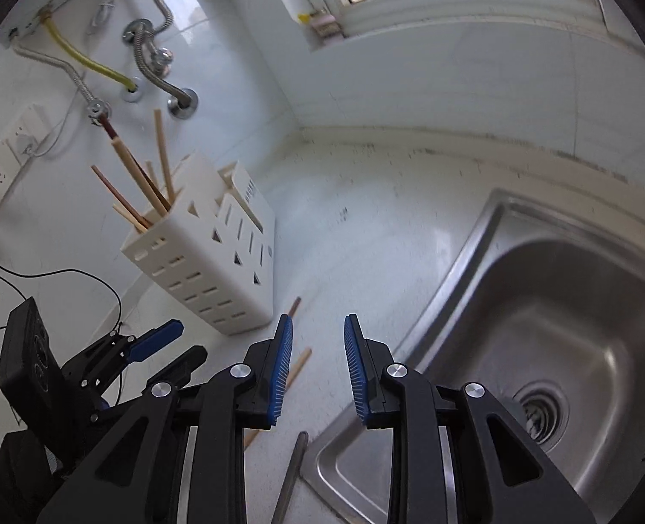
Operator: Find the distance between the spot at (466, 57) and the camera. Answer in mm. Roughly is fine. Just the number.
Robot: 220
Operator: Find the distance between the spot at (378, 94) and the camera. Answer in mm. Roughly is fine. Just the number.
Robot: 374
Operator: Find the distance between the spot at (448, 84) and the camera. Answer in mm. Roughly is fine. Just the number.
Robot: 273
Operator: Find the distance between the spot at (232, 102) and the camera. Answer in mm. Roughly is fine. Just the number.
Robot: 461
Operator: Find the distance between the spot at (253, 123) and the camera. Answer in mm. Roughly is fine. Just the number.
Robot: 514
